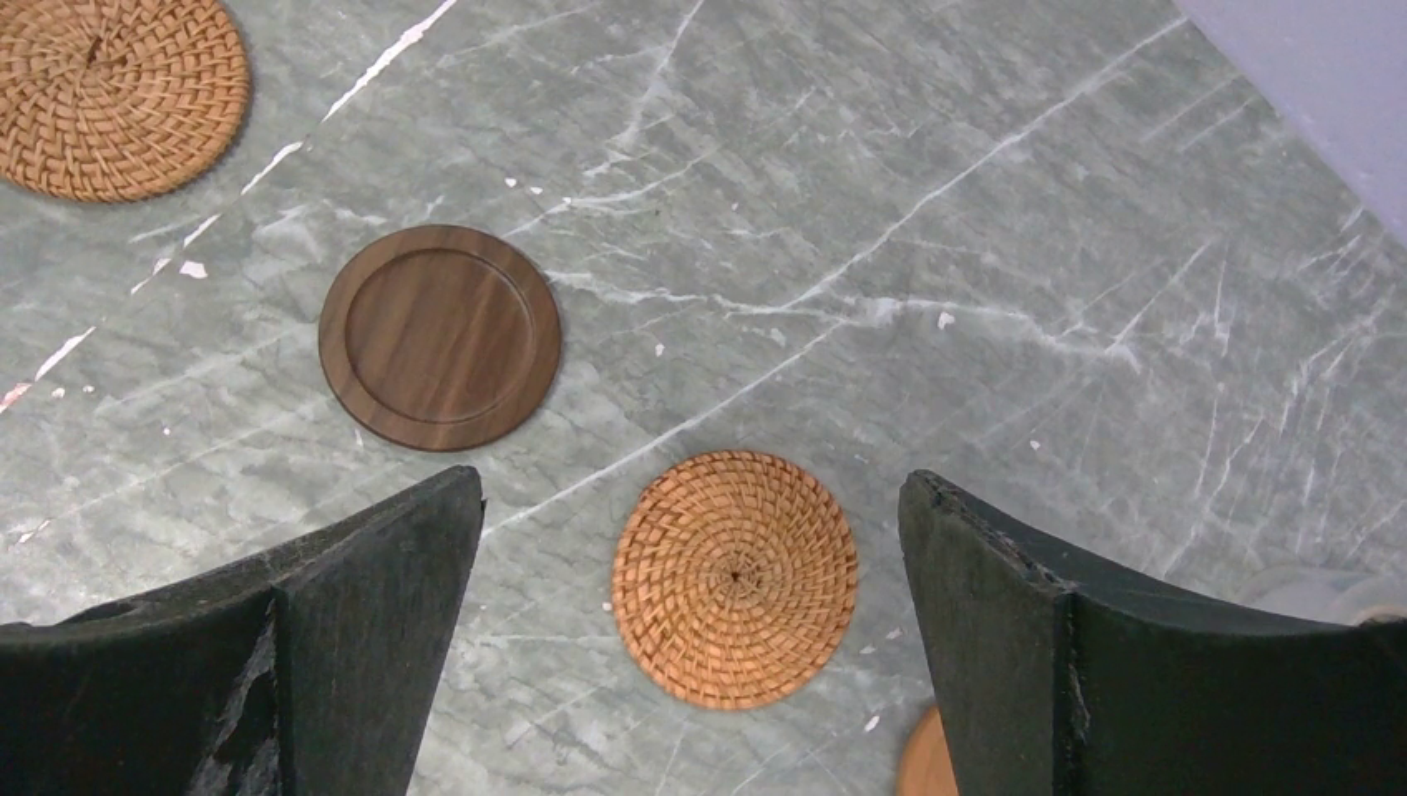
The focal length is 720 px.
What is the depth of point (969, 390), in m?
0.347
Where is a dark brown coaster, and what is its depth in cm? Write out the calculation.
Pixel: (442, 324)
Endpoints: (319, 338), (559, 338)
Apparent size = 559 - 319 = 240 px
Actual size: about 8.9 cm
Distance from the camera = focal length * actual size / apparent size = 720 * 8.9 / 240 = 26.7 cm
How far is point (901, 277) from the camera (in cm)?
34.4
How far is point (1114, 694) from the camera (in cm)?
6.8
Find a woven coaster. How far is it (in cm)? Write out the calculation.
Pixel: (735, 554)
Endpoints: (721, 709), (747, 453)
Apparent size = sqrt((747 - 721)^2 + (709 - 453)^2) = 257 px
Actual size: about 10.6 cm
Distance from the camera = focal length * actual size / apparent size = 720 * 10.6 / 257 = 29.7 cm
